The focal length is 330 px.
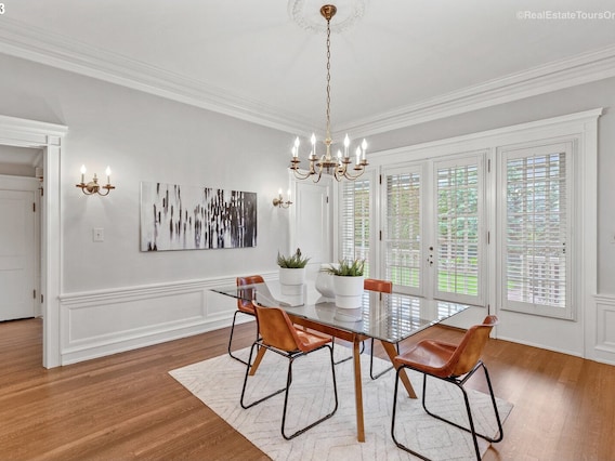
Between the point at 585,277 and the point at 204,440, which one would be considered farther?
the point at 585,277

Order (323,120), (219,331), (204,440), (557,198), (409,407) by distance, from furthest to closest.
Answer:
1. (323,120)
2. (219,331)
3. (557,198)
4. (409,407)
5. (204,440)

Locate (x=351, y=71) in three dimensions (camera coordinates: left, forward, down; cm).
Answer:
(-46, 353, -167)

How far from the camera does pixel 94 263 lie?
10.8 ft

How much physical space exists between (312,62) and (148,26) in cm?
147

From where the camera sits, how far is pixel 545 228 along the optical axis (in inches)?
140

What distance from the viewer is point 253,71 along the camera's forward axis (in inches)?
139

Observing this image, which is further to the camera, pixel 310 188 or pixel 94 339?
pixel 310 188

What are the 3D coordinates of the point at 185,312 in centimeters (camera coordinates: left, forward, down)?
(144, 394, 97)

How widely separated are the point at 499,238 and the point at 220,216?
3.34m

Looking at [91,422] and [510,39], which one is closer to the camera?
[91,422]

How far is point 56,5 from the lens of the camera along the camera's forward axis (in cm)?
247

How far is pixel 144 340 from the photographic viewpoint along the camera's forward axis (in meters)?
3.61

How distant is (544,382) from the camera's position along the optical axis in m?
2.83

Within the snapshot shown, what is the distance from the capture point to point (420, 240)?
4.52 metres

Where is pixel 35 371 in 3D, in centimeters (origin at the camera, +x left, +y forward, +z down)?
(244, 296, 126)

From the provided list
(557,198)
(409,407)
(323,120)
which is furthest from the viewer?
(323,120)

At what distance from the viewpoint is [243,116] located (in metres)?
4.41

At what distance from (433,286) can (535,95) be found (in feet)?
8.06

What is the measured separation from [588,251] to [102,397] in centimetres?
453

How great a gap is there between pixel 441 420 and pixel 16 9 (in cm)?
428

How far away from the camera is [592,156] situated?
10.8 feet

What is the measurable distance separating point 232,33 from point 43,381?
131 inches
